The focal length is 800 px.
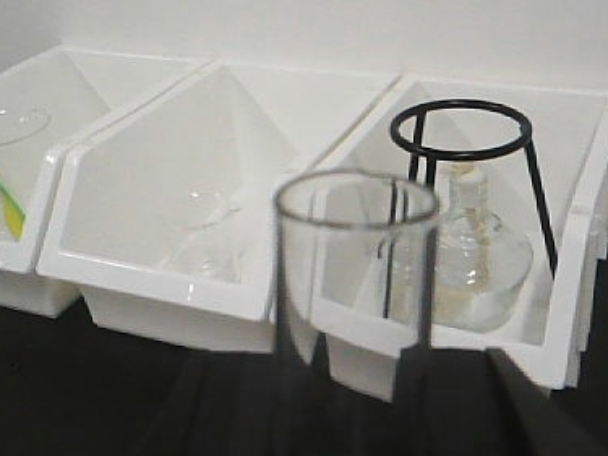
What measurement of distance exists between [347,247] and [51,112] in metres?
0.613

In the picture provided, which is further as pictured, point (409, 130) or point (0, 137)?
point (0, 137)

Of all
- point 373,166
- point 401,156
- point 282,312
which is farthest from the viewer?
point 401,156

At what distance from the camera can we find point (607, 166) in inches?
17.24

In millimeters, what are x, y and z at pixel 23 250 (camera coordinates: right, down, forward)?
(-170, 13, 501)

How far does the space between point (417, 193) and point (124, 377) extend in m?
0.401

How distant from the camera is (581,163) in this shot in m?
0.541

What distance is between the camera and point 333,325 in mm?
103

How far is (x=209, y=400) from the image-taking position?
101 millimetres

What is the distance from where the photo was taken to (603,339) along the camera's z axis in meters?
0.481

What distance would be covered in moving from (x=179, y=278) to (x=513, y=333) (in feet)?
0.659

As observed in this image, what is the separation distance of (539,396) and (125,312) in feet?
1.425

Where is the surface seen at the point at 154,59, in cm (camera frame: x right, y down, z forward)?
(-12.3, -14.0, 66.8)

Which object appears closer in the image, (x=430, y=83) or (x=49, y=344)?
(x=49, y=344)

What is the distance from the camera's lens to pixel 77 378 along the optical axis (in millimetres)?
493

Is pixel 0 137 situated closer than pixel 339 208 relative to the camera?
No

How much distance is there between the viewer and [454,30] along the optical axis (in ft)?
1.818

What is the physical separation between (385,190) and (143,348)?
1.340ft

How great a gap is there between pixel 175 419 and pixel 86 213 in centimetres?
42.9

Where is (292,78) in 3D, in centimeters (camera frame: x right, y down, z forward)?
(-0.9, -11.5, 61.7)

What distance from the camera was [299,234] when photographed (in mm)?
108

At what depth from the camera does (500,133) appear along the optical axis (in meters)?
0.487

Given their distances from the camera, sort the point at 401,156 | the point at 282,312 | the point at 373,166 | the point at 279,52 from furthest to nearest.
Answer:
the point at 279,52 → the point at 401,156 → the point at 373,166 → the point at 282,312
